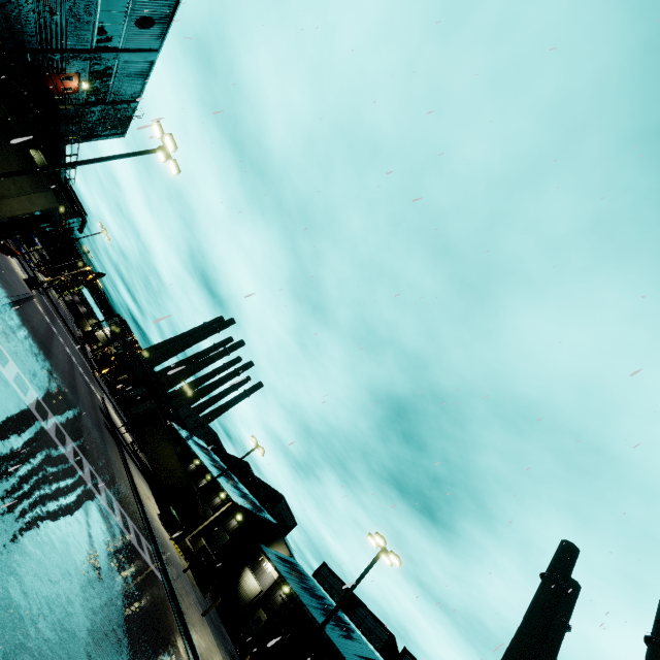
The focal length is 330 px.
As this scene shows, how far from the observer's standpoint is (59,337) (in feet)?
130

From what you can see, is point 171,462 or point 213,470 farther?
point 213,470

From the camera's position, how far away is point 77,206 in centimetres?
7800

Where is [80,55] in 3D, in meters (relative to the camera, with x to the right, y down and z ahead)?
(-15.52, -17.12, 20.56)

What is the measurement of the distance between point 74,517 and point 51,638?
18.3 feet

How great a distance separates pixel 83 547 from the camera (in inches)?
391

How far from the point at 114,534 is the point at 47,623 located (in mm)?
8868

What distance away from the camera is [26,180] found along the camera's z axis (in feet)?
64.2

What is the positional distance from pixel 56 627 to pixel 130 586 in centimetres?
668

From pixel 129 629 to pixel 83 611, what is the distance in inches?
111

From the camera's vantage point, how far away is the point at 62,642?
6.34 metres

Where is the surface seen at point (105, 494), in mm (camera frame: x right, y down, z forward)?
(-11077, 8123, 16297)

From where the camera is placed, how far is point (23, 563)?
6641 mm

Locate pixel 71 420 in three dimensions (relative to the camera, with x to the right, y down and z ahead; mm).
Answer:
(-14812, 5174, 18922)

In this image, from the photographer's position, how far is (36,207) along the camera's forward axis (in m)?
19.8

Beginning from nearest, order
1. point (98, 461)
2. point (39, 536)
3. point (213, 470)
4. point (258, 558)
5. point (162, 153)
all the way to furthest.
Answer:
point (39, 536) → point (162, 153) → point (98, 461) → point (258, 558) → point (213, 470)

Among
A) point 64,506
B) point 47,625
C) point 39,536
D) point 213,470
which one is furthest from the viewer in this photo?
point 213,470

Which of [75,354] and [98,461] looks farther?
[75,354]

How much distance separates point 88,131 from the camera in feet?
107

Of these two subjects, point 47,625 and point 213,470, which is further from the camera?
point 213,470

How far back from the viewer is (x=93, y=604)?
8.41 metres

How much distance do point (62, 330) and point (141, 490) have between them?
36.9m

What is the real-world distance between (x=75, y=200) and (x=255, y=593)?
8909cm
